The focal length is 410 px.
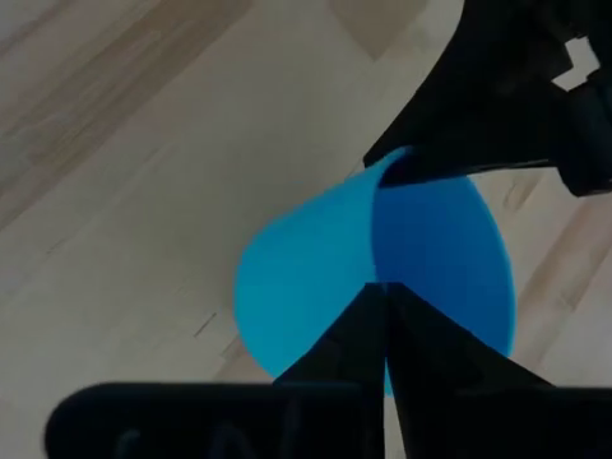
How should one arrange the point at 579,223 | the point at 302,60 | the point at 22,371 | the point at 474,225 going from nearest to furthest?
the point at 474,225 < the point at 22,371 < the point at 302,60 < the point at 579,223

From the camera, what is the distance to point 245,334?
197 mm

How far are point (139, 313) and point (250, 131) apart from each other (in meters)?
0.10

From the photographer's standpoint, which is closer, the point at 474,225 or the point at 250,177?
the point at 474,225

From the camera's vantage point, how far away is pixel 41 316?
19.1 cm

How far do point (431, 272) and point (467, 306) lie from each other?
0.071 feet

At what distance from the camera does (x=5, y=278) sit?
0.613 feet

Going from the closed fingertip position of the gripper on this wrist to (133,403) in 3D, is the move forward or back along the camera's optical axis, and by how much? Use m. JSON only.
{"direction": "back", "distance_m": 0.072}

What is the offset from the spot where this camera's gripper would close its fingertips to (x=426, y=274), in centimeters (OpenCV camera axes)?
(3.3, 0.0, 7.1)

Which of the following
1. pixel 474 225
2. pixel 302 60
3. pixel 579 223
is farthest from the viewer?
pixel 579 223

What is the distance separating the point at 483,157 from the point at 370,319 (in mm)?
69

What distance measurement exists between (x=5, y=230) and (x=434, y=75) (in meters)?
0.18

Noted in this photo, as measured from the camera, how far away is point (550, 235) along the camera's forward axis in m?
0.28

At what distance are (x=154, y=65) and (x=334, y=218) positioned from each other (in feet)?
0.42

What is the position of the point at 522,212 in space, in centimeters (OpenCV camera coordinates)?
(15.1, -1.2, 27.5)

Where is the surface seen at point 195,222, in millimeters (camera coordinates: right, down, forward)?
(-54, -3, 210)

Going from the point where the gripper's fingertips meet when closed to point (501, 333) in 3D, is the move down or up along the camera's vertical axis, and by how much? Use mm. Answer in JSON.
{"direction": "down", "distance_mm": 20}

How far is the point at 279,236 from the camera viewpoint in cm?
16.8

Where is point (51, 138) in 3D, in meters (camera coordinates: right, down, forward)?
(-0.110, -0.040, 0.191)

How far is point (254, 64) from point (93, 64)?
0.240 feet

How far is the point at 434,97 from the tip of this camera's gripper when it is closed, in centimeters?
6.9

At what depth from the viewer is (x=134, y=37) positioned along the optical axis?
0.20 meters

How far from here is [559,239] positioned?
0.939 ft

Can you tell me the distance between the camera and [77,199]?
0.638ft

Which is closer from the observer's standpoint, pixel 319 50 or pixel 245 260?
pixel 245 260

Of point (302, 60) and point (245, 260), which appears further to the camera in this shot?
point (302, 60)

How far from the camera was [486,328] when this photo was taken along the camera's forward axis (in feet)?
0.52
